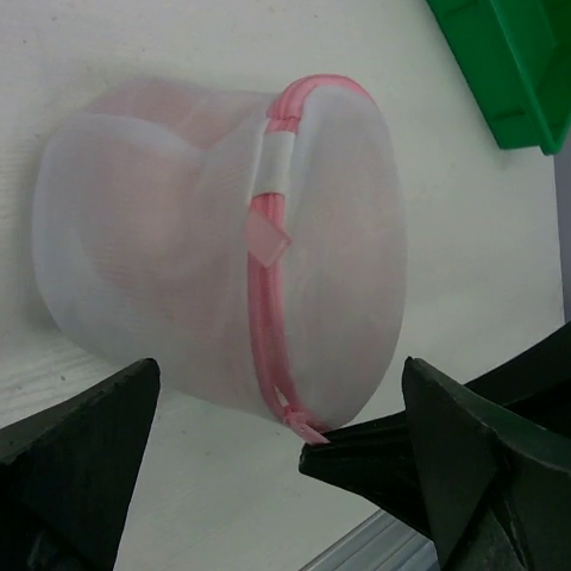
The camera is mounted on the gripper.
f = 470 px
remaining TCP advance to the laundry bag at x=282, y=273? 3.4 centimetres or so.
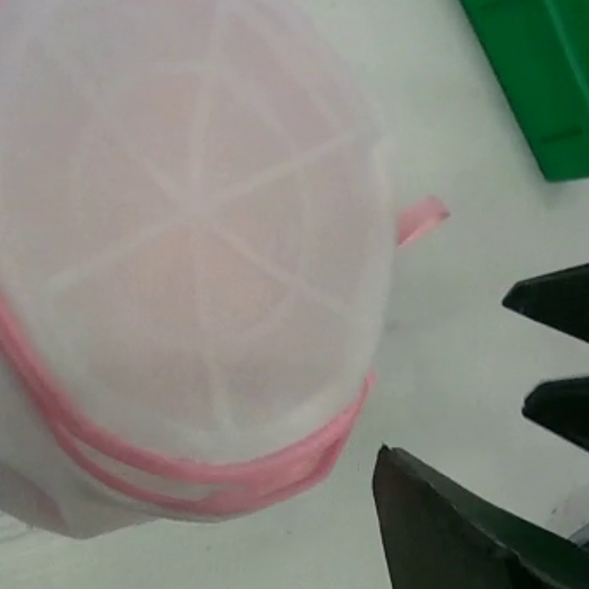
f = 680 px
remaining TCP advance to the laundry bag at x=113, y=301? 3.2 centimetres or so.
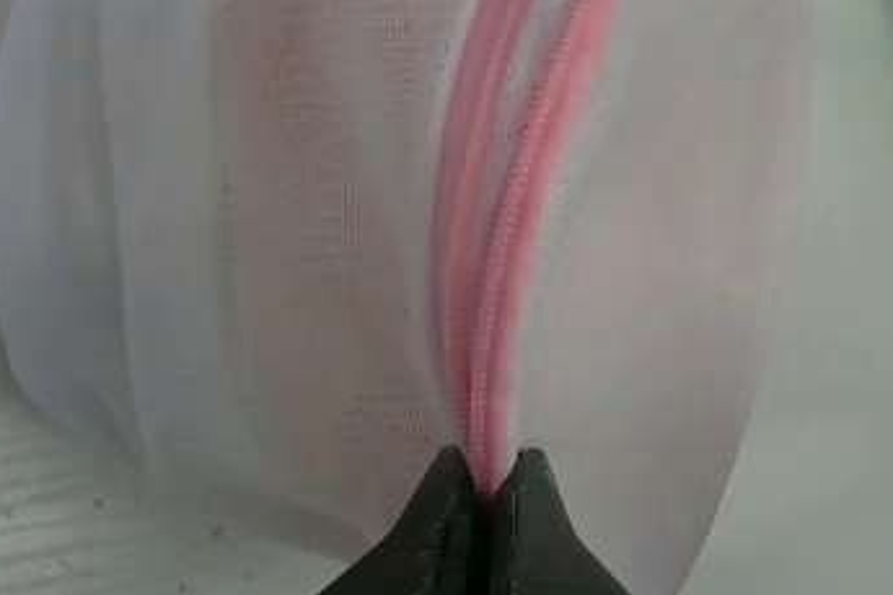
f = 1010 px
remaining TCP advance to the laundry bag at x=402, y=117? 3.0 centimetres or so.
